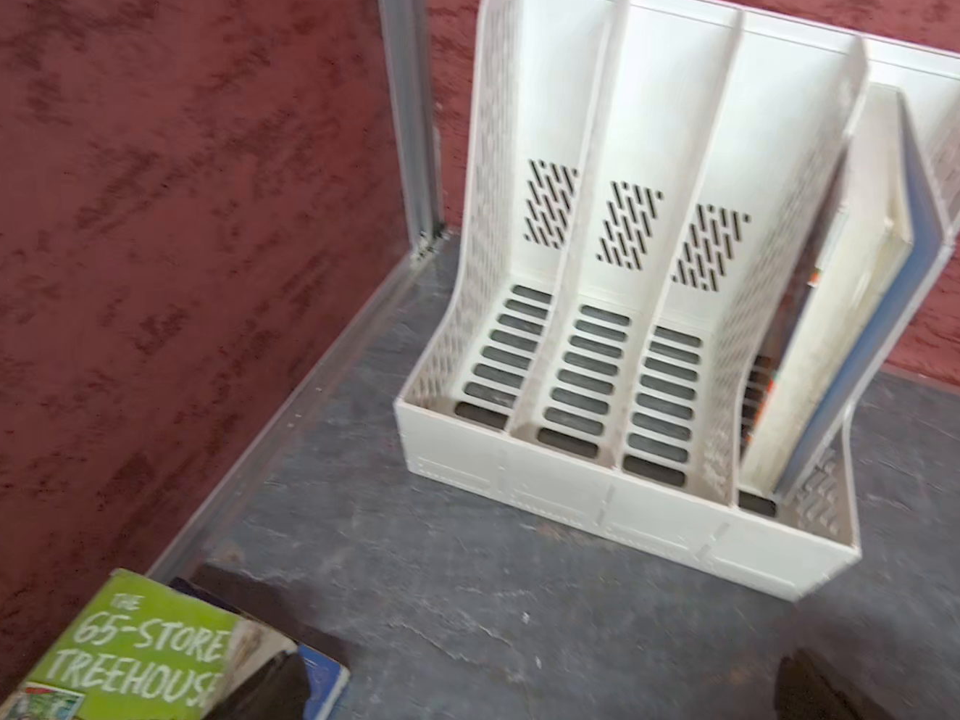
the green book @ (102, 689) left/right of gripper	Left
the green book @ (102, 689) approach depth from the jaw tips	4.5 in
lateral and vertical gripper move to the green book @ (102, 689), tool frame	9.8 in to the left, 6.8 in down
